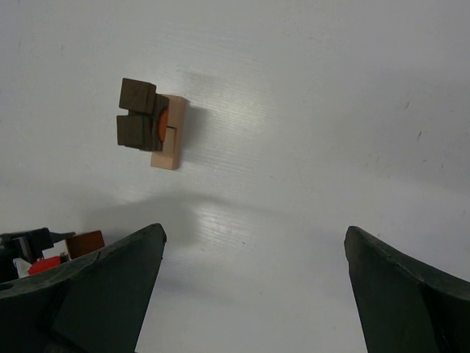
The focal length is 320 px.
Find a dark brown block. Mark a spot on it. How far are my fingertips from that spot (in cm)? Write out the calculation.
Where the fingertips would meet: at (253, 232), depth: about 14.9 cm
Dark brown block: at (138, 93), depth: about 31.0 cm
Forward = object depth - fingertip depth = 31.0 - 14.9 = 16.1 cm
Right of the fingertips: about -11.8 cm
Down from the fingertips: about -11.5 cm
Distance = sqrt(forward^2 + right^2 + down^2) = sqrt(16.1^2 + (-11.8)^2 + (-11.5)^2) = 23.0 cm
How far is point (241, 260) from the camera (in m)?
0.405
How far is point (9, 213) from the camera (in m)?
0.449
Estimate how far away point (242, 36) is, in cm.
37.6
